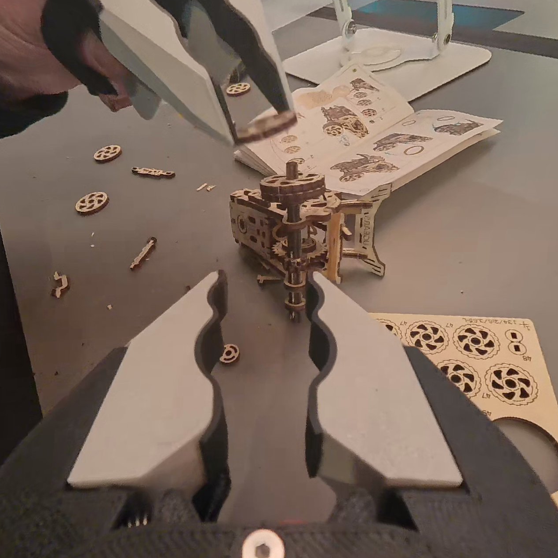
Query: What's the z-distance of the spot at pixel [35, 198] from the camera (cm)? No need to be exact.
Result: 38
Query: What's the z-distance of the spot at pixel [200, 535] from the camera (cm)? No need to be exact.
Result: 5
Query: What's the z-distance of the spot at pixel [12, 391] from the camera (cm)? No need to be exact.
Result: 21
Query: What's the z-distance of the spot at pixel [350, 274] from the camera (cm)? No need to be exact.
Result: 24
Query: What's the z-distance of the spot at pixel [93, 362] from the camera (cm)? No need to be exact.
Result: 22
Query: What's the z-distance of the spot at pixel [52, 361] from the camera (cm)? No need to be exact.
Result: 22
